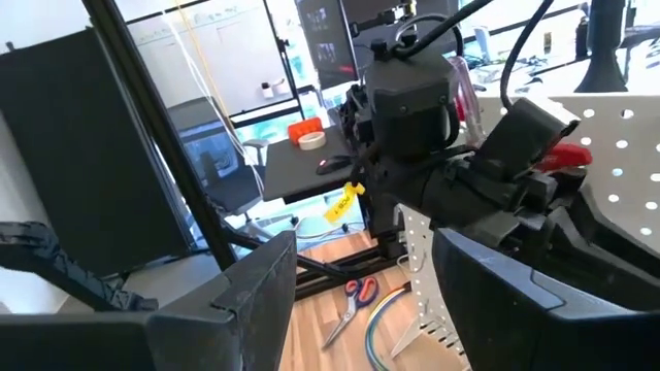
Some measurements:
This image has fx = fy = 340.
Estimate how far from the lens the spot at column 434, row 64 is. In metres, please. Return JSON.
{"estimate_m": 0.23}

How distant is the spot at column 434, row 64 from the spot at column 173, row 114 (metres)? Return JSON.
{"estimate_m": 2.57}

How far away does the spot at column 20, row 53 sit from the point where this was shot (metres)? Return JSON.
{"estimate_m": 2.20}

